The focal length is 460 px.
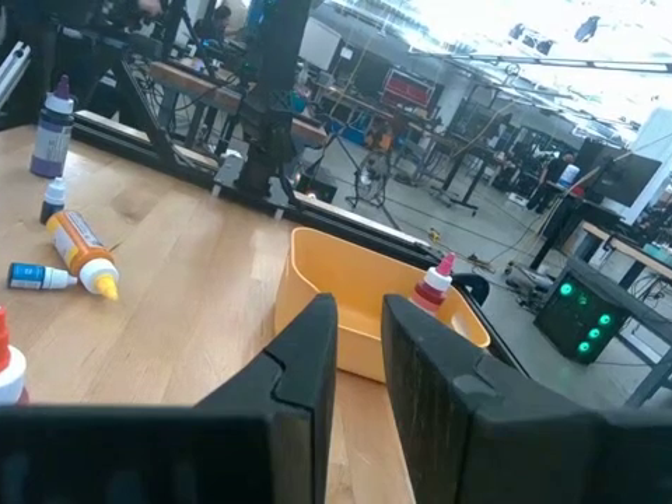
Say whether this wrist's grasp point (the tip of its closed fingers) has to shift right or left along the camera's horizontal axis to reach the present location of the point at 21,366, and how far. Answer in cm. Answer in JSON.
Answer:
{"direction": "left", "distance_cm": 12.2}

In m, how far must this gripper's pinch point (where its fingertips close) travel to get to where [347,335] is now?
0.276

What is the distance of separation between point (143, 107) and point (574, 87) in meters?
4.487

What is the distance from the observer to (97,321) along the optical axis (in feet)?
1.097

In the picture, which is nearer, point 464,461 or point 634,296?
point 464,461

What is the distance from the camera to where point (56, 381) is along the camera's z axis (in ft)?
0.888

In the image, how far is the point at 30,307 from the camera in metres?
0.317

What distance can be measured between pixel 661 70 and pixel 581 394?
2898mm

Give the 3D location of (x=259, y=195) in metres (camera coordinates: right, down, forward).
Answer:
(-0.124, -0.091, 0.727)

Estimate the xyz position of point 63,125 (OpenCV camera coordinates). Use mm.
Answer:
(-313, -146, 503)

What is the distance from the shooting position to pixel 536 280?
4120 millimetres

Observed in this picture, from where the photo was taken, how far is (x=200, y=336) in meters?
0.372

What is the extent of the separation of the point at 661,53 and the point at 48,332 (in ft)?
16.345

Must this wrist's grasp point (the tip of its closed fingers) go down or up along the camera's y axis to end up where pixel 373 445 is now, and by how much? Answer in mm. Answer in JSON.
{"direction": "down", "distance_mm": 128}

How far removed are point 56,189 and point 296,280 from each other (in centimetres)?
24.9

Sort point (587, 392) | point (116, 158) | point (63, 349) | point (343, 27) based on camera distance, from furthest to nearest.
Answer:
point (343, 27) > point (587, 392) > point (116, 158) > point (63, 349)

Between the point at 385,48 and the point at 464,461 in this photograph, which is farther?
the point at 385,48

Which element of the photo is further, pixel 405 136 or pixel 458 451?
pixel 405 136

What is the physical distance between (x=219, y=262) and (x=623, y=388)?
382.2 cm

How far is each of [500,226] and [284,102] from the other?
3970 mm

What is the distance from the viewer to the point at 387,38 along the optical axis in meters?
4.151

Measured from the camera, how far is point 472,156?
4386 mm

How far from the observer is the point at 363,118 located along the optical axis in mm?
4339

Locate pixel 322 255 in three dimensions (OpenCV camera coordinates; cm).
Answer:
(-1.5, 0.4, 48.7)

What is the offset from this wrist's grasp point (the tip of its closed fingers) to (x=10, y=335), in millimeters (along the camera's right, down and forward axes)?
(-220, 36, 177)

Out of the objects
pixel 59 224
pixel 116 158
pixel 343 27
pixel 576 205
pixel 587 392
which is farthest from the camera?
pixel 343 27

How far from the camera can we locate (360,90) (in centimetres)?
424.6
